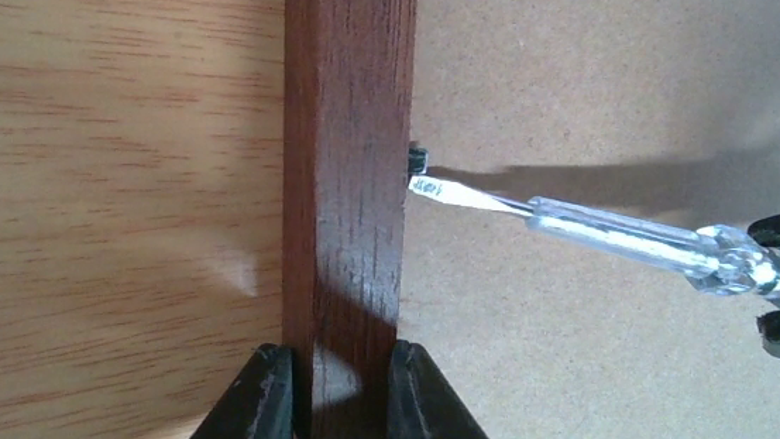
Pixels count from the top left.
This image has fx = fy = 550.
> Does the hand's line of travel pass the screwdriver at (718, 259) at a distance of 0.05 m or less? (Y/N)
N.
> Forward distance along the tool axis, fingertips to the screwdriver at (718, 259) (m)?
Roughly 0.015 m.
